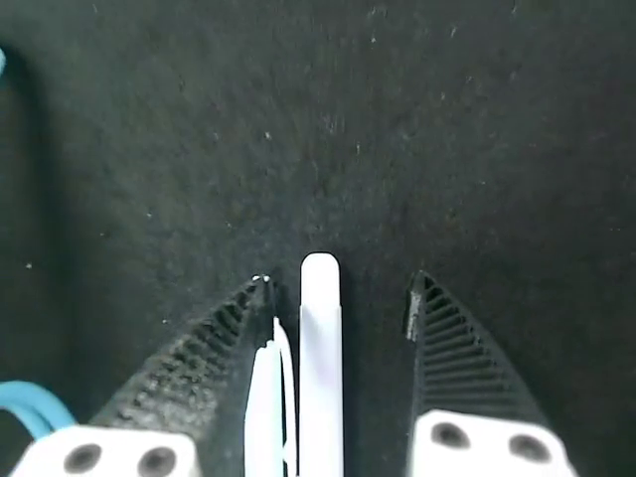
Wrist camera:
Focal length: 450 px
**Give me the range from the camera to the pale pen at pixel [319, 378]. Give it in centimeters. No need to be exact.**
13 centimeters

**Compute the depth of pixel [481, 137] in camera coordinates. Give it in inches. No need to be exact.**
6 inches

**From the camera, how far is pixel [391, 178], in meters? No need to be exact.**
0.15 meters

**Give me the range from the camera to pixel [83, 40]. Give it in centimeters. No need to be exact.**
17 centimeters

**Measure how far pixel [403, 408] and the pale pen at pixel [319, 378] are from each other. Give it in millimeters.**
28 millimeters

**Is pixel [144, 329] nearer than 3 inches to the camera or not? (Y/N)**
N

